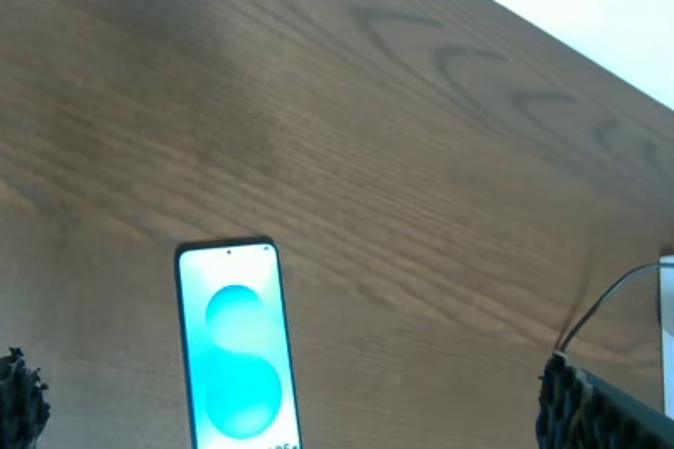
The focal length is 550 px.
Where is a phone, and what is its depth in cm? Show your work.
Pixel: (233, 321)
Edge pixels: (186, 369), (292, 358)
Apparent size = √((292 − 186)² + (369 − 358)²) = 107 px
Real size ≈ 7.5 cm
Distance from the camera = focal length × real size ÷ apparent size = 550 × 7.5 ÷ 107 = 38.6 cm
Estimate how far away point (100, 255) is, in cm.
35.0
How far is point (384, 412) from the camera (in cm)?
42.3
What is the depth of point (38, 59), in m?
0.356
